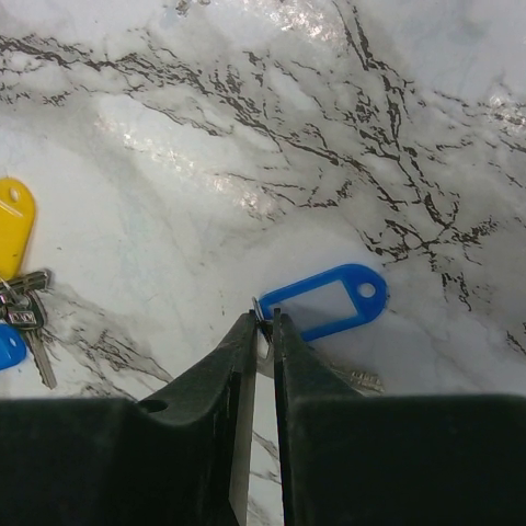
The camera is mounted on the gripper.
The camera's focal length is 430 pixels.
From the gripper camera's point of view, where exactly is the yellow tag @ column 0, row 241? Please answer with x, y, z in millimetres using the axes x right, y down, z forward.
(-120, -10, 181)

